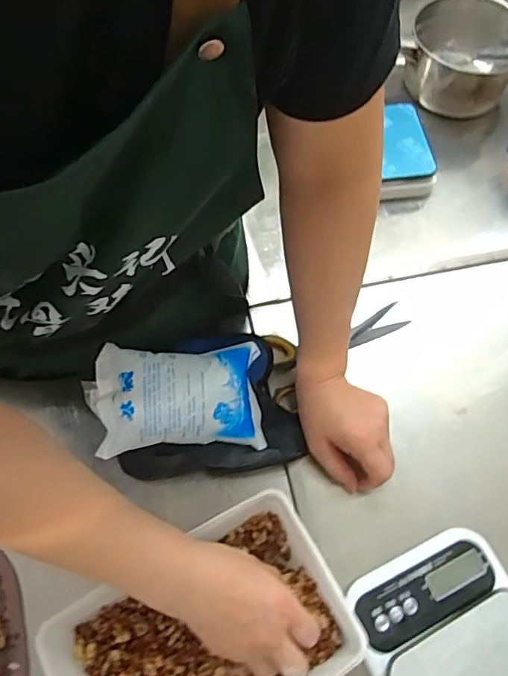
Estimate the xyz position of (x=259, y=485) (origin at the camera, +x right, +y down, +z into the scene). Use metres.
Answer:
(0.006, 0.150, 0.500)

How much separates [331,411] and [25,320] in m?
0.265

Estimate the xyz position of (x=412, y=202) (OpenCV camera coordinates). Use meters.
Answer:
(0.210, -0.177, 0.661)

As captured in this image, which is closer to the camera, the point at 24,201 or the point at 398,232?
the point at 24,201

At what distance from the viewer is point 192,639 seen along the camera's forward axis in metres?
0.419

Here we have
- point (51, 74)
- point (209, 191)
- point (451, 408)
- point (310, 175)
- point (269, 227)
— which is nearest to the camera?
point (51, 74)

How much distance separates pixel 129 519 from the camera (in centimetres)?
35.1

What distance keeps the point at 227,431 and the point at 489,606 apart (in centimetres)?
27.7

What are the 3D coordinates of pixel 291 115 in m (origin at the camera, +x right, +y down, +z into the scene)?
(0.025, -0.146, 0.337)

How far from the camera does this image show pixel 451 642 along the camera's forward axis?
1.322 feet

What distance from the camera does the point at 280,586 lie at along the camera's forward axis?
1.264 ft

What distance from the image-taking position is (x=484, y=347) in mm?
573

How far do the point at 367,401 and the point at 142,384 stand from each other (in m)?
0.213

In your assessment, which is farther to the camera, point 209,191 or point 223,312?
point 223,312

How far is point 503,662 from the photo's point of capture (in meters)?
0.393

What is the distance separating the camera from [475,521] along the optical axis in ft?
1.528

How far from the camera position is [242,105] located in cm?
26.9

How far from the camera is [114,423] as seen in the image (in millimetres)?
468

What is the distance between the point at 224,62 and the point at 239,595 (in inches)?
13.66

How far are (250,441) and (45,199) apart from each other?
0.326 metres

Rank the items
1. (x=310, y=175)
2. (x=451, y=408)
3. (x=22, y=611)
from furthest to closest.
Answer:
(x=451, y=408)
(x=22, y=611)
(x=310, y=175)

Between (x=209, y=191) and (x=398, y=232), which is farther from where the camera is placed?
(x=398, y=232)

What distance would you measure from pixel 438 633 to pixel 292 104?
1.406 ft
